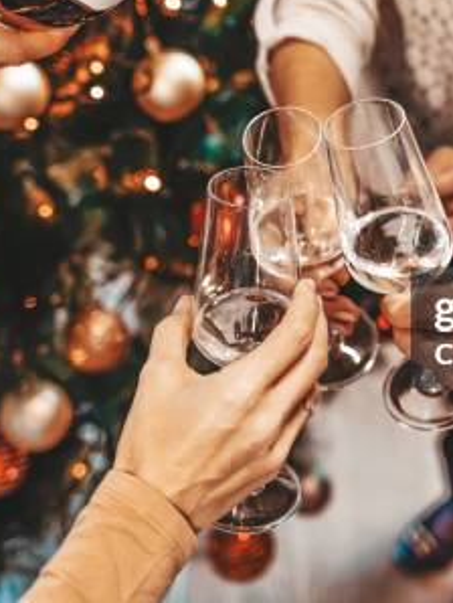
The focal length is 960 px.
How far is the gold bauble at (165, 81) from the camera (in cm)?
124.7
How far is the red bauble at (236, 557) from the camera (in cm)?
160.4
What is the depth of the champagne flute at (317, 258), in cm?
90.0
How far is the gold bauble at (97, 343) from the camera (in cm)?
133.6
